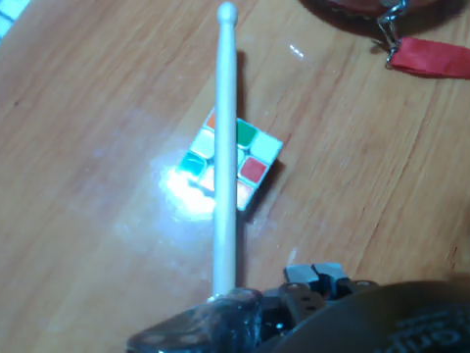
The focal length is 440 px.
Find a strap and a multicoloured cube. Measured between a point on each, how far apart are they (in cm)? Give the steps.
Strap: pixel (427, 58), depth: about 35.3 cm
Multicoloured cube: pixel (259, 146), depth: about 29.4 cm
Gap in the image plane: about 15.5 cm
Depth gap = 35.3 - 29.4 = 5.9 cm
Total distance = sqrt(gap in the image plane^2 + depth gap^2) = sqrt(15.5^2 + 5.9^2) = 16.6 cm
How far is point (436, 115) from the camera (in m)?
0.353
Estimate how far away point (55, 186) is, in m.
0.349
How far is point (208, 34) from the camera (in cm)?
36.7
